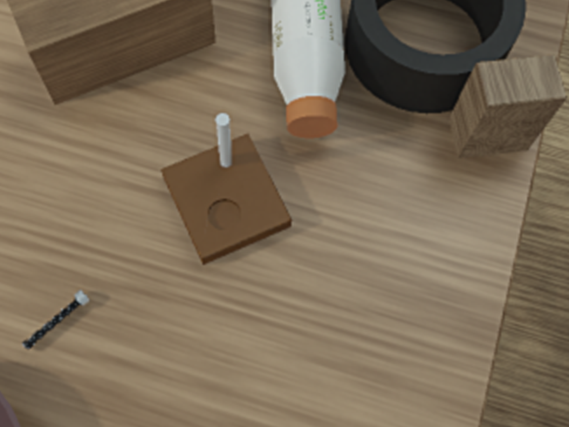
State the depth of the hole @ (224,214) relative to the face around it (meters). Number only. 0.003
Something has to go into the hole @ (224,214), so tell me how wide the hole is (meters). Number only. 0.020
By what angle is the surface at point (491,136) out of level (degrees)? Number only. 90
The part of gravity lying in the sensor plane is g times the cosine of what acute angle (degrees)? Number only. 70
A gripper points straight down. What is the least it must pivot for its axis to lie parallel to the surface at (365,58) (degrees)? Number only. 0
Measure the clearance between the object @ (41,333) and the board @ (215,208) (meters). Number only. 0.067
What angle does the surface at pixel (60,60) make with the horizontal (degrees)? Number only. 90
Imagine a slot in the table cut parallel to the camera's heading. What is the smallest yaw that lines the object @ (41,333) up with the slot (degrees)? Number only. 42
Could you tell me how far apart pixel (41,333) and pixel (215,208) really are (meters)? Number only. 0.122
